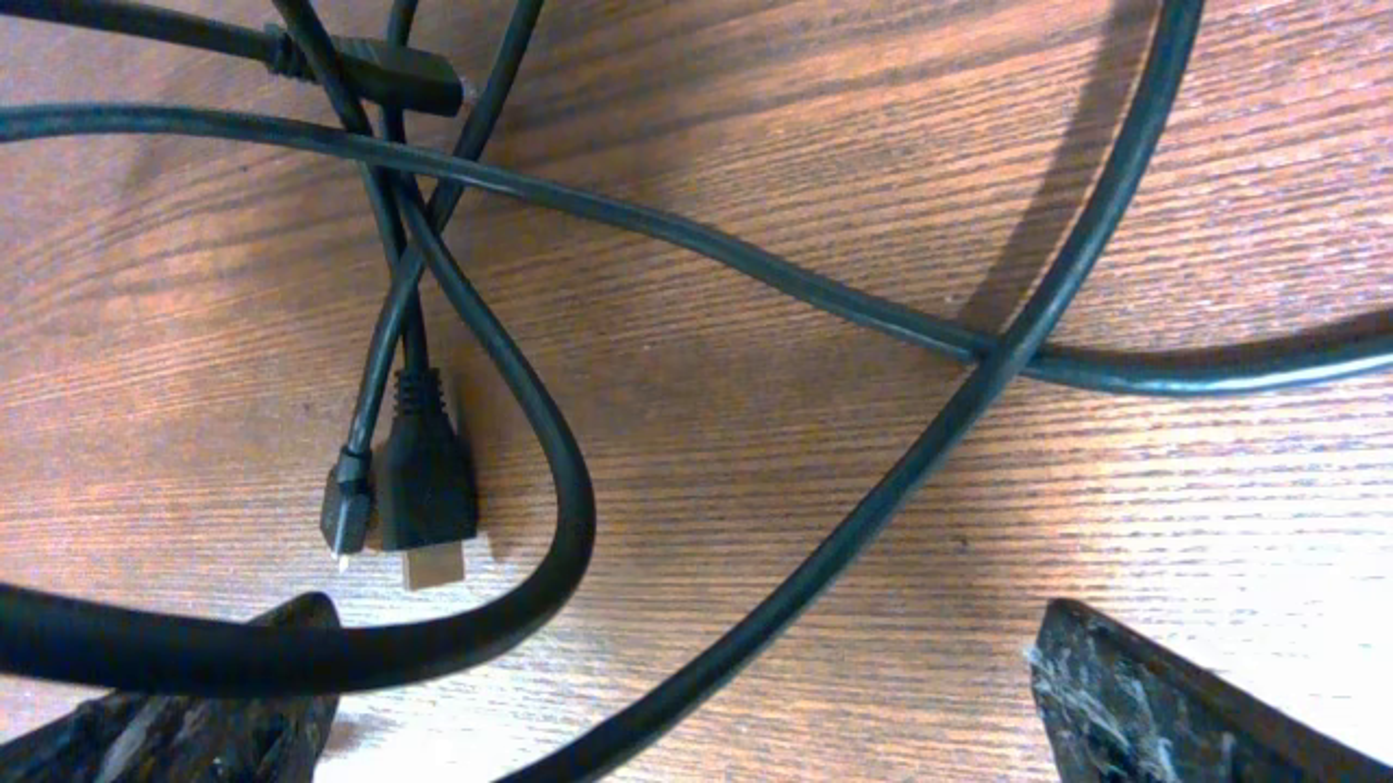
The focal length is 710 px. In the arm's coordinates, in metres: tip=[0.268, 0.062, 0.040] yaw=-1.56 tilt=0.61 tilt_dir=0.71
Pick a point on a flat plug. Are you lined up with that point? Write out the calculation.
Flat plug: pixel (429, 488)
Going straight down, the gripper lands at: (795, 569)
Offset right in the picture: about -0.084 m
Offset up in the picture: about 0.012 m
Picture right, in the arm's axes = (cos(yaw), sin(yaw)) = (cos(-1.56), sin(-1.56)) = (0.011, -1.000)
Picture up, in the arm's axes = (-sin(yaw), cos(yaw)) = (1.000, 0.011)
Move = offset right * picture right + offset up * picture up = -0.084 * (0.011, -1.000) + 0.012 * (1.000, 0.011) = (0.011, 0.084) m
Target = tip + move = (0.268, 0.062) + (0.011, 0.084) = (0.279, 0.146) m
Distance to move = sqrt(0.011^2 + 0.084^2) = 0.085 m
Lined up (within 0.02 m)? 0.085 >= 0.02, so no
